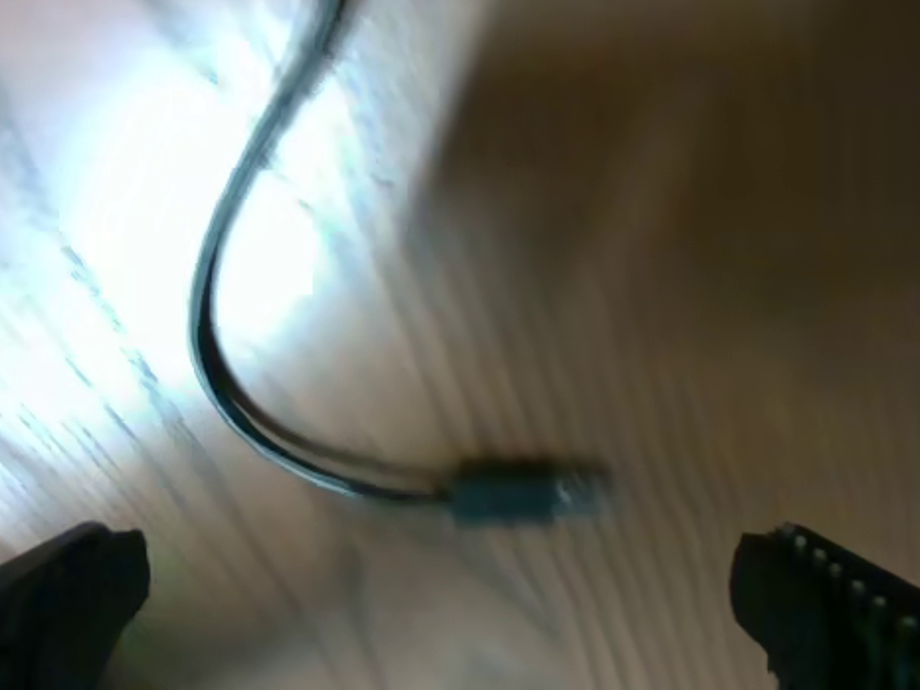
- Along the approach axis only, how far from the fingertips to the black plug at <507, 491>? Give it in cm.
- 6.8 cm
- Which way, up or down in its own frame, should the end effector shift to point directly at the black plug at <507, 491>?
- down
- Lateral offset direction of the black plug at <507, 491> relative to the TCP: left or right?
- right
